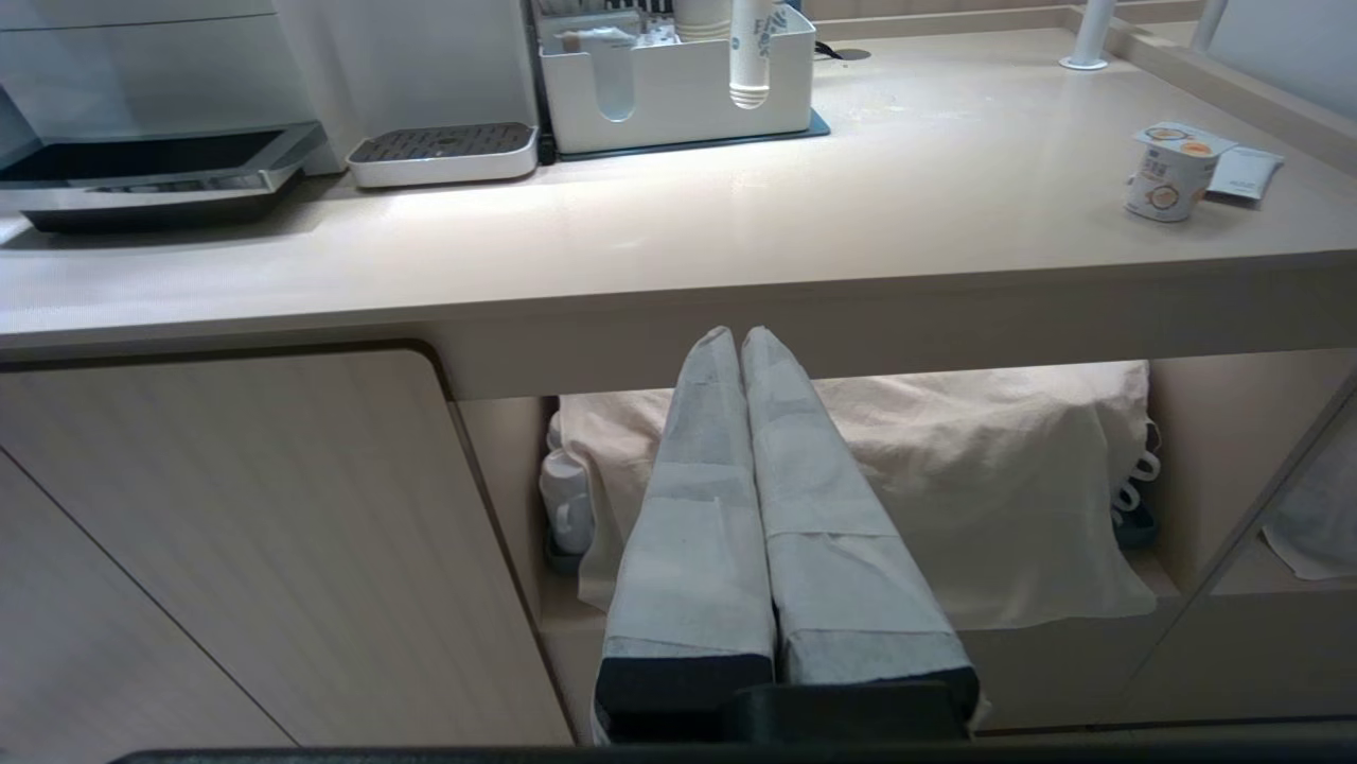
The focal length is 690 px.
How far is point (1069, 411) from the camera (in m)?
0.807
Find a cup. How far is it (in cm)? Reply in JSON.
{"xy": [1168, 175], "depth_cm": 55.0}
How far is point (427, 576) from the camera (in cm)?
76.3
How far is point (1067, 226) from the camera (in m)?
0.577
